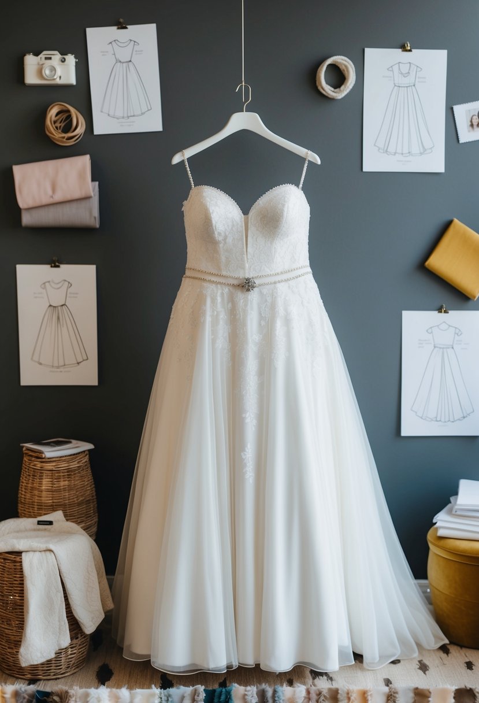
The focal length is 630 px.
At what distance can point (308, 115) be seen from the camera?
262 cm

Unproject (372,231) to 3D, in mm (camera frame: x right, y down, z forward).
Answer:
(565, -510, 2676)

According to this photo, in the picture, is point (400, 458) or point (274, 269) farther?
point (400, 458)

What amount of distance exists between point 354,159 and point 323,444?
1229 mm

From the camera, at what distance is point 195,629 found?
81.2 inches

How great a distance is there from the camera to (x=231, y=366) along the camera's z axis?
217 centimetres

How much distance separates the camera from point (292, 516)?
2.07 meters

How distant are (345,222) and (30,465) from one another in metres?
1.62

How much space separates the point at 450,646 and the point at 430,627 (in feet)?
0.32

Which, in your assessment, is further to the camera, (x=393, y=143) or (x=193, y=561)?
(x=393, y=143)

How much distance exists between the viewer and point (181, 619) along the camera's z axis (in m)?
2.04

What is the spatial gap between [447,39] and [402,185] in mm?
616

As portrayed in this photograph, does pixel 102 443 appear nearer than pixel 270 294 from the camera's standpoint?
No

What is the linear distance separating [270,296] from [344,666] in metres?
1.33

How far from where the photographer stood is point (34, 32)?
2596 mm

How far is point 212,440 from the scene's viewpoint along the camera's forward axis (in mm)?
2113

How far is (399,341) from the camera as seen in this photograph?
8.89ft

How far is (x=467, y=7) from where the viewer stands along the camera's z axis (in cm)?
260

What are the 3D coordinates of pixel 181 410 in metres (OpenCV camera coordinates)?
(-0.20, 0.21, 2.19)

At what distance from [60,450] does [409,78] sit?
6.81ft

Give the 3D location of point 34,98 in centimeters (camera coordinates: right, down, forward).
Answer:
(-85, -105, 262)
